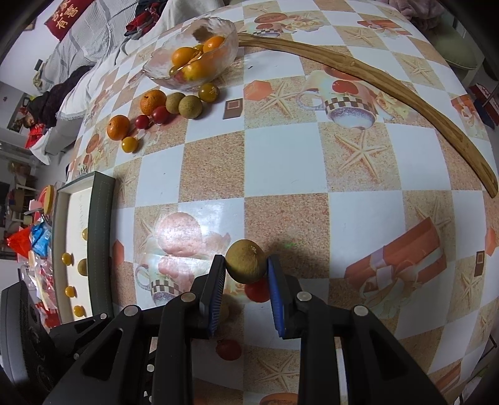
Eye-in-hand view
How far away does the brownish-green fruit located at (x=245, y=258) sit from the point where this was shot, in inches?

4.2 inches

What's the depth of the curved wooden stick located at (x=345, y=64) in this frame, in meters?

0.131 meters

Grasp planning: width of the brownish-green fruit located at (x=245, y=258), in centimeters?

2.6 centimeters

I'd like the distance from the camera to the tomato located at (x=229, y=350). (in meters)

0.136 meters

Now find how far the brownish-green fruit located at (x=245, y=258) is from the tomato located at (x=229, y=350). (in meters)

0.100 meters

